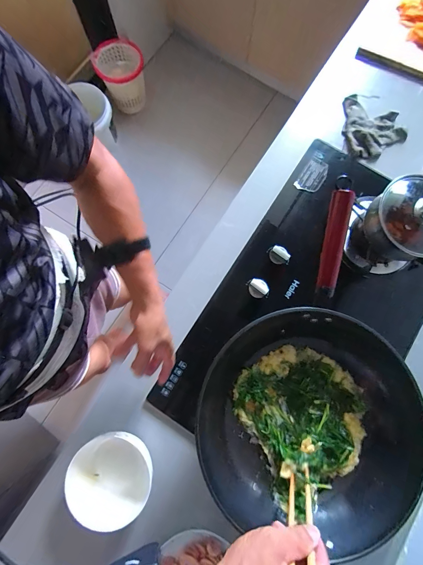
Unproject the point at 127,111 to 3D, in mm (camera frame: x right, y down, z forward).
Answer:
(-428, -869, 1399)

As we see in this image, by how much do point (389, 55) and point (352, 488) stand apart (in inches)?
38.68

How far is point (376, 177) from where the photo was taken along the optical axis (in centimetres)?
65.6

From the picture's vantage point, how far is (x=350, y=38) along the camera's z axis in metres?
0.70

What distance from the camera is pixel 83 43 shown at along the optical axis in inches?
68.58

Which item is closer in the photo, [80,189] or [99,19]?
[80,189]

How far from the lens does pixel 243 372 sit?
491mm

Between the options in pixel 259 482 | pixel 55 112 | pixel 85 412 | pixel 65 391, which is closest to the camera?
pixel 55 112

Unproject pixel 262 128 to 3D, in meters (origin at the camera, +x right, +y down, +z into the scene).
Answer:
(0.303, -0.916, 1.634)

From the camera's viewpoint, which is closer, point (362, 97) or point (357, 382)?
point (357, 382)

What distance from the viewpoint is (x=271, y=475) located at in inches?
18.26

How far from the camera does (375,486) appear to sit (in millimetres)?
435

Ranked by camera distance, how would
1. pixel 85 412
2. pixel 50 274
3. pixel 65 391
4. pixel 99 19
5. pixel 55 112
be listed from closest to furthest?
1. pixel 55 112
2. pixel 50 274
3. pixel 65 391
4. pixel 85 412
5. pixel 99 19

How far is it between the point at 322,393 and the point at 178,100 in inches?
78.85

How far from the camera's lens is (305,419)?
485 mm

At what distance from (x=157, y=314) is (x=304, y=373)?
10.91 inches

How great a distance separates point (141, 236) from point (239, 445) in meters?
0.38

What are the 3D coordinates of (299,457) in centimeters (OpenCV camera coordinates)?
(14.4, 28.6, 45.0)

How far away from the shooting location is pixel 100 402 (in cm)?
93.1

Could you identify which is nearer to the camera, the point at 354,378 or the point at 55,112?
the point at 55,112

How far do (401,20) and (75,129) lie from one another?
918mm

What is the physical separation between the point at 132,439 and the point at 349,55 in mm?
1037

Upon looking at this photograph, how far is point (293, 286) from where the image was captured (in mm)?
608
